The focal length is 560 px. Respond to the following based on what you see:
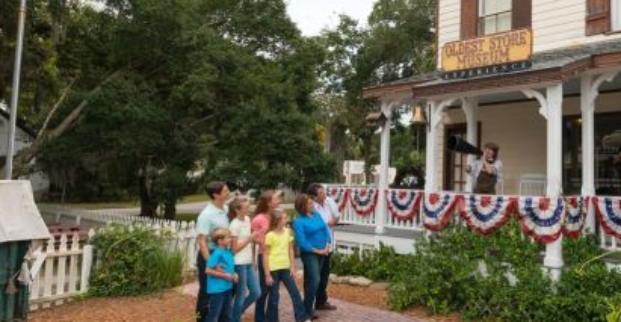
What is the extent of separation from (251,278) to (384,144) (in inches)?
190

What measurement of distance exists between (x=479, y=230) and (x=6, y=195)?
5.89m

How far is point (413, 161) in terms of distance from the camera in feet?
112

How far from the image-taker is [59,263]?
1085 cm

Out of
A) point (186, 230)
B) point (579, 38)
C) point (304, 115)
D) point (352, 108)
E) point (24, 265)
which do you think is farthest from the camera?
point (352, 108)

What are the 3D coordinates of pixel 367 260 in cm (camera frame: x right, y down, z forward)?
(123, 196, 1141)

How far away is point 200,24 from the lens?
22110mm

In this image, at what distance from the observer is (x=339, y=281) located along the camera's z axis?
1106 centimetres

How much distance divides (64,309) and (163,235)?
217 centimetres

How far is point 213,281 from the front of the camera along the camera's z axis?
23.0 feet

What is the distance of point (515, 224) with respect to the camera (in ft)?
26.6

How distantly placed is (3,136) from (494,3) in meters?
34.5

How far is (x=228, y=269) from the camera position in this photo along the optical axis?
7027 millimetres

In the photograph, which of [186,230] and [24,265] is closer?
[24,265]

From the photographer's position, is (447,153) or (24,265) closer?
(24,265)

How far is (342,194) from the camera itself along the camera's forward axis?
12.3 m

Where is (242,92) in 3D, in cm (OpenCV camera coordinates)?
(-211, -246, 2125)

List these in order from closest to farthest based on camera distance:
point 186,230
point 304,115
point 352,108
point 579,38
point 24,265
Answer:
point 24,265 < point 579,38 < point 186,230 < point 304,115 < point 352,108

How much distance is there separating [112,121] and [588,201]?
645 inches

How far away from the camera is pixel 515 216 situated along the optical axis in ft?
26.6

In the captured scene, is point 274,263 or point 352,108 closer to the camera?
point 274,263

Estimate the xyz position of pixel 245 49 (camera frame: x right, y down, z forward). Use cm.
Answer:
(-222, -439, 2311)

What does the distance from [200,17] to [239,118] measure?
5347mm
